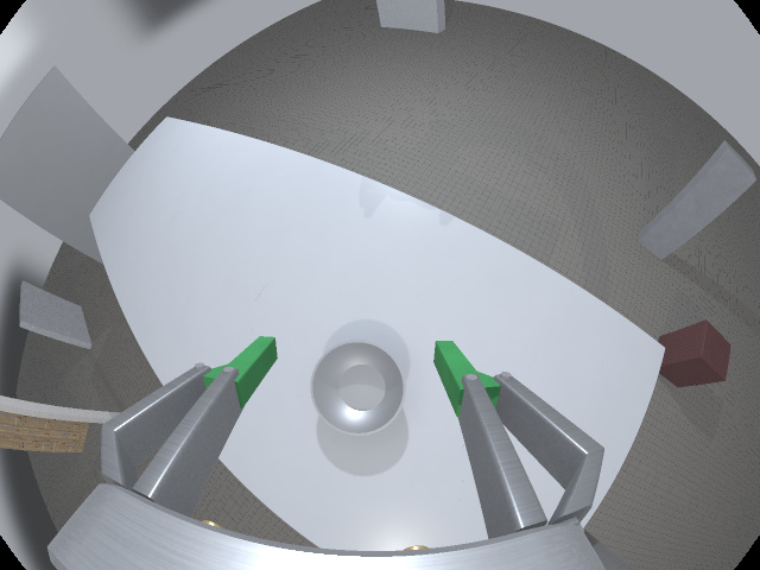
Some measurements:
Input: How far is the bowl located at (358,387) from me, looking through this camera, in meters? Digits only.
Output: 0.329
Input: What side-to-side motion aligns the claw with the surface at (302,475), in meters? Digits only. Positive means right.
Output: -0.085
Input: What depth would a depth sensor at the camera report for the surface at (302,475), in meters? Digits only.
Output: 0.301
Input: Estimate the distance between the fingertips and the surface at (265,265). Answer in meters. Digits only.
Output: 0.322
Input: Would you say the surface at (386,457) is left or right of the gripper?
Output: right
